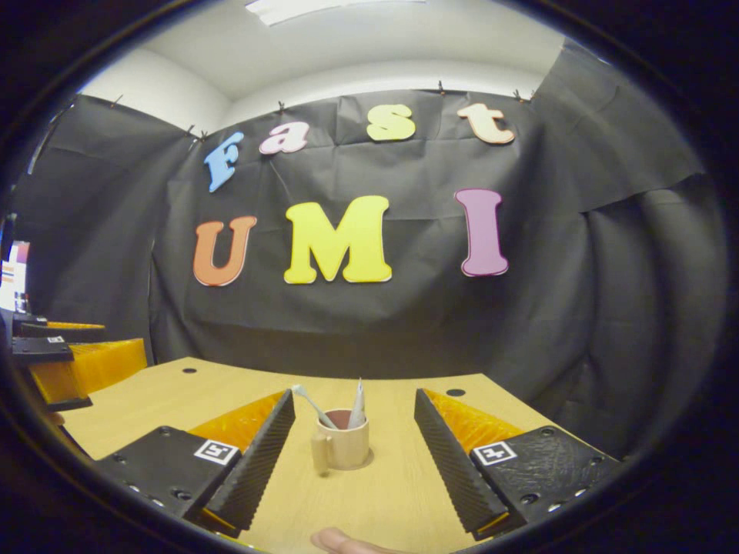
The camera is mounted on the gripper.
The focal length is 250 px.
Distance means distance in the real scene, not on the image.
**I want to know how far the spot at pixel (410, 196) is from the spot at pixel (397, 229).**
0.147 metres

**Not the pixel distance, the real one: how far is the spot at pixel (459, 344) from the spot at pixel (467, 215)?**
Just about 0.469 metres.

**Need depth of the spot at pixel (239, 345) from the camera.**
It's 0.809 metres away.

